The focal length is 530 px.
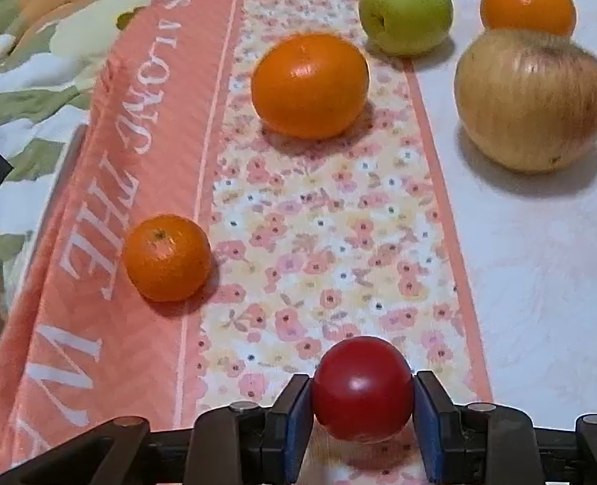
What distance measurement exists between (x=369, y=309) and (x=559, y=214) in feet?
0.321

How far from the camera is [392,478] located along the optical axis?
160 millimetres

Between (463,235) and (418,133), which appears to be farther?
(418,133)

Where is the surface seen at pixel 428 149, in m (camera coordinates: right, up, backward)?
(0.063, 0.046, -0.251)

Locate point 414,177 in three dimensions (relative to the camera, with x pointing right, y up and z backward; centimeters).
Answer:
(5.3, 3.0, -24.1)

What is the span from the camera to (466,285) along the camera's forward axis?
203mm

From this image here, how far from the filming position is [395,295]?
0.205 meters

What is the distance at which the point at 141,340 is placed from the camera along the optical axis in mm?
205

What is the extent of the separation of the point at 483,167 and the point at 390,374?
0.138 meters

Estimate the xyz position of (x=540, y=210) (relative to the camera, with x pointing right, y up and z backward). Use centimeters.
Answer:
(10.8, 1.5, -22.0)

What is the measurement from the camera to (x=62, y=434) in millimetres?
156

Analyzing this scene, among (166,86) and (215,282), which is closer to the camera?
(215,282)

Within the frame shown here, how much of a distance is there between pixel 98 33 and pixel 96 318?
2.090 feet

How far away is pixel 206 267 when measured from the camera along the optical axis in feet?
0.697

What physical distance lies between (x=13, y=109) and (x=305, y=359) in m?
0.683

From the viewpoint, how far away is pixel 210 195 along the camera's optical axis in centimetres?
25.2

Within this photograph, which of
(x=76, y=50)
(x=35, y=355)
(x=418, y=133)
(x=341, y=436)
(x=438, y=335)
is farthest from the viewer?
(x=76, y=50)

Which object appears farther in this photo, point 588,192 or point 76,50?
point 76,50

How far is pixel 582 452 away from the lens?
85 millimetres

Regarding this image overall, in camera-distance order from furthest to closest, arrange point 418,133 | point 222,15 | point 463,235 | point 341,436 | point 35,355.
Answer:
point 222,15 > point 418,133 > point 463,235 > point 35,355 > point 341,436

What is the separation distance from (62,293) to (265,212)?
0.320ft

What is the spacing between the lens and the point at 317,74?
9.35 inches

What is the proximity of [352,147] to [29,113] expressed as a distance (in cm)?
59.6
